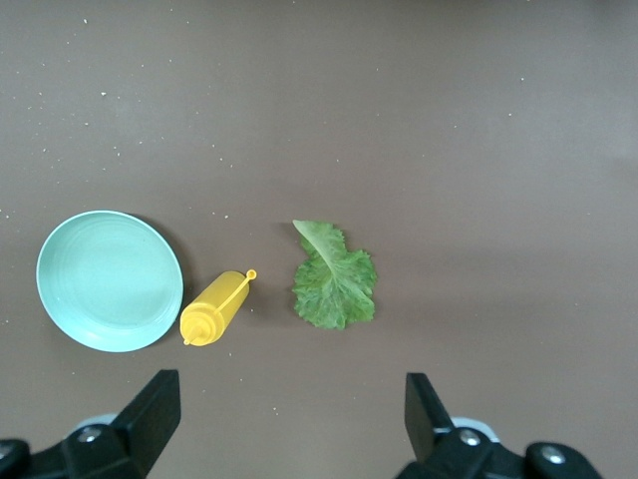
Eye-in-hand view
<question>Suppose a fan blew on the yellow squeeze bottle at 204,319 from the side that faces away from the centre of the picture. Which way would it get pushed, left or right?</question>
<answer>Right</answer>
<question>Suppose the leaf leans over sideways onto the yellow squeeze bottle at 204,319. Which side of the leaf should be propped, right or left, camera's view?</question>
<answer>Left</answer>
